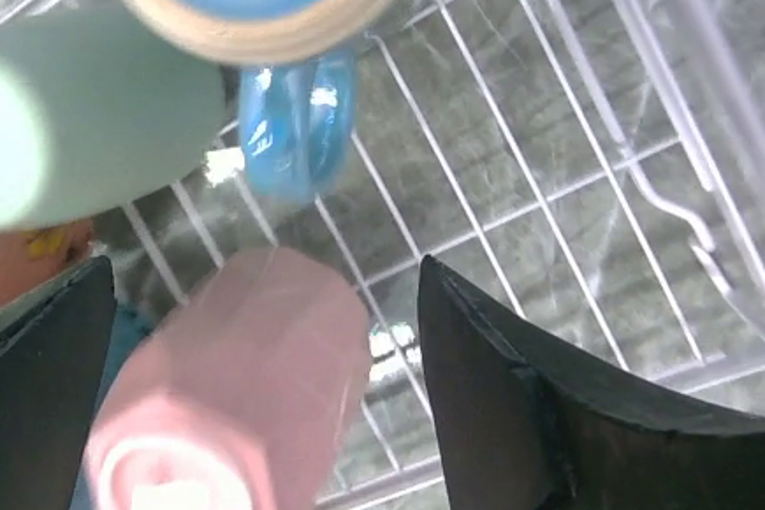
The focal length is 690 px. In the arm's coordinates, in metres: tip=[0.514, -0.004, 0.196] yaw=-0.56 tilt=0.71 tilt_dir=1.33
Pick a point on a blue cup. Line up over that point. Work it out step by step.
Blue cup: at (294, 108)
Spot straight below the gripper: (380, 153)
Offset right in the picture ≈ -0.003 m
Offset up in the picture ≈ 0.033 m
Picture right, in the arm's axes = (cos(yaw), sin(yaw)) = (cos(-0.56), sin(-0.56)) = (0.847, -0.531)
Picture up, in the arm's axes = (-sin(yaw), cos(yaw)) = (0.531, 0.847)
Move = offset right · picture right + offset up · picture up = -0.003 · (0.847, -0.531) + 0.033 · (0.531, 0.847) = (0.015, 0.030) m
Goal = tip + move = (0.514, -0.004) + (0.015, 0.030) = (0.529, 0.026) m
Distance to move = √(0.015² + 0.030²) = 0.034 m
Already lined up (within 0.02 m)? 0.034 ≥ 0.02, so no
